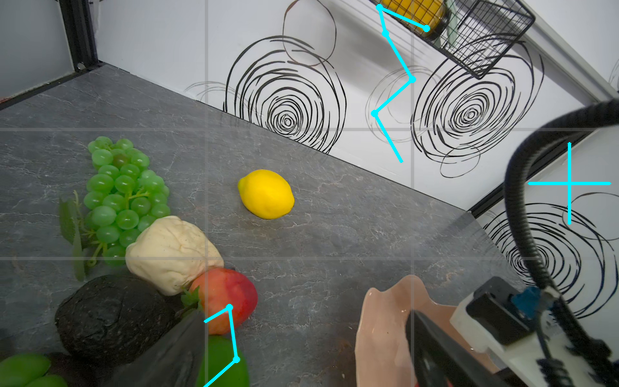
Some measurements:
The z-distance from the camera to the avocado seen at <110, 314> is 6 inches.
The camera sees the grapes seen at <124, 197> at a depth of 9 inches.
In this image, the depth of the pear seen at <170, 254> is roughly 8 inches.
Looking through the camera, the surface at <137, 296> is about 7 inches away.
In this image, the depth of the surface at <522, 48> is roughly 20 inches.
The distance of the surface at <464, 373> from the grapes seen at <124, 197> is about 12 inches.
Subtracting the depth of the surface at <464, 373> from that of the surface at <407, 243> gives 17 inches.
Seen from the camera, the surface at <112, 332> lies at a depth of 6 inches.
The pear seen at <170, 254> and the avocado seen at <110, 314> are 2 inches apart.
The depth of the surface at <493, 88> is 22 inches.
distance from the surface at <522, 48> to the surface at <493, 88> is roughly 3 inches
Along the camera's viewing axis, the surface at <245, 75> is 20 inches out.
